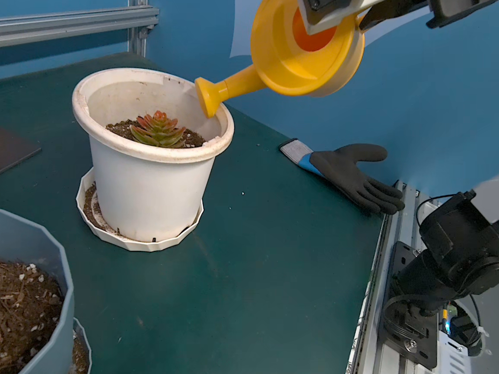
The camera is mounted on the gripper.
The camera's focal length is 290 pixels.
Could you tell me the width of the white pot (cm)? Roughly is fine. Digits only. 15
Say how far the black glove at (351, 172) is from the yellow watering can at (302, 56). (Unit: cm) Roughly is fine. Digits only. 33
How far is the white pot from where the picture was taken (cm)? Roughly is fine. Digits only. 30
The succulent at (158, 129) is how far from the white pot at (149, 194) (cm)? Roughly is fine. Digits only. 7
